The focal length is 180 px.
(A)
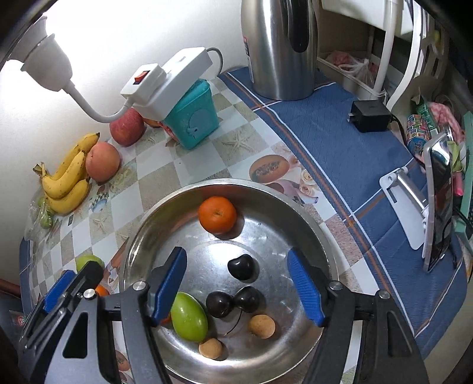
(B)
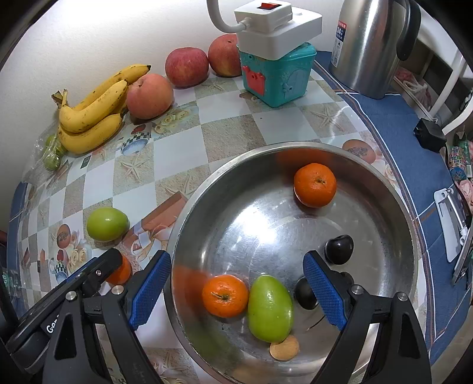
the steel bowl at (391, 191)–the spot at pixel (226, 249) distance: 17 cm
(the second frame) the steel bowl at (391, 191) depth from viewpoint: 13 cm
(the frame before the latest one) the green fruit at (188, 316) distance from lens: 15 cm
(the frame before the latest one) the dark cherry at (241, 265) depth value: 17 cm
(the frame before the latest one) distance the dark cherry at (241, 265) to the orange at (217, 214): 6 cm
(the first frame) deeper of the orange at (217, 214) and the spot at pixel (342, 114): The spot at pixel (342, 114)
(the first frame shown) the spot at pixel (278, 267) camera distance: 18 cm
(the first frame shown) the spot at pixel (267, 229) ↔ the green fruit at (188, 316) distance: 12 cm
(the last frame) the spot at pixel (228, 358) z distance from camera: 11 cm
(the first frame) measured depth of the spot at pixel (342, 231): 18 cm
